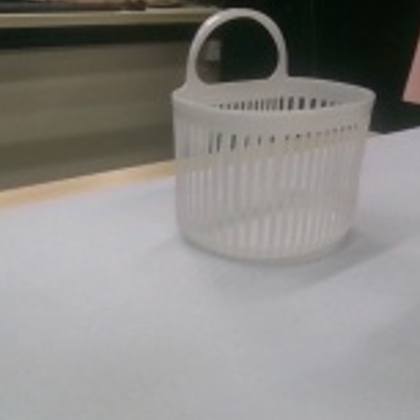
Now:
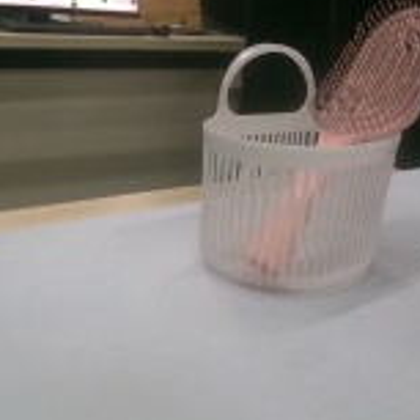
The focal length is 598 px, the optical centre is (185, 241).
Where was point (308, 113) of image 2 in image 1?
[280, 79]
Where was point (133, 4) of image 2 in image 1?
out of view
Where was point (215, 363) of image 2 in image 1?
[194, 338]
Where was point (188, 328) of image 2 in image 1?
[166, 304]
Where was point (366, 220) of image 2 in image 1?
[344, 186]
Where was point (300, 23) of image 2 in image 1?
out of view
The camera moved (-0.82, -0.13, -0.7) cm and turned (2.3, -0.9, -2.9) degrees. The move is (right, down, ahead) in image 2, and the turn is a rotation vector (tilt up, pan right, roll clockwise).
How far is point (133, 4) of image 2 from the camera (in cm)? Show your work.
In image 1: out of view, so can't triangulate
Estimated depth: about 192.0 cm
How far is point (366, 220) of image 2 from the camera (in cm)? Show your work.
In image 1: (344, 186)
Lens distortion: small
Corrected for the turn = (344, 186) rotated by (-2.3, 0.9, 2.9) degrees = (356, 218)
Disparity in x = 356 - 366 = -10 px
Pixels from centre = 356 - 185 = 171 px
Depth = (focal length * move right - pixels from centre * move ahead) / disparity = (598 * (-0.82) - 171 * (-0.7)) / (-10) = (-490.36 - (-119.7)) / (-10) = -370.66 / (-10) = 37.1 cm
